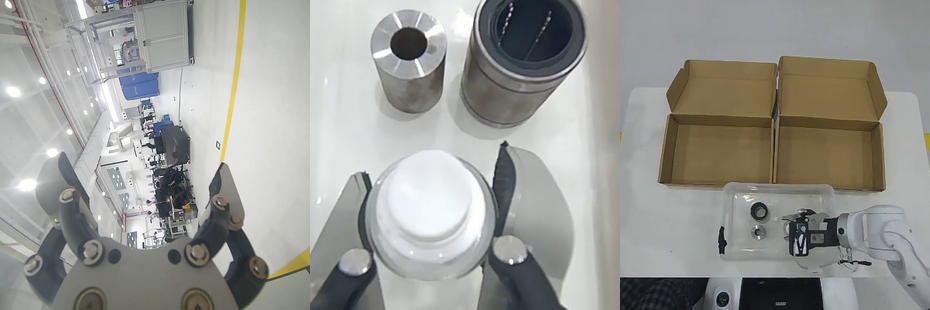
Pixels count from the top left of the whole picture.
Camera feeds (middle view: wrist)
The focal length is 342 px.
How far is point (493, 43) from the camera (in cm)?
14.9
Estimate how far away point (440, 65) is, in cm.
17.3
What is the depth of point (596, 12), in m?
0.217
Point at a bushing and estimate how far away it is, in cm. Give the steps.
Location: (409, 59)
Edges: (374, 61), (444, 61)
Apparent span = 444 - 374 = 70 px
True span ≈ 3.4 cm
Distance from the camera = focal length · true span / apparent span = 342 · 3.4 / 70 = 16.6 cm
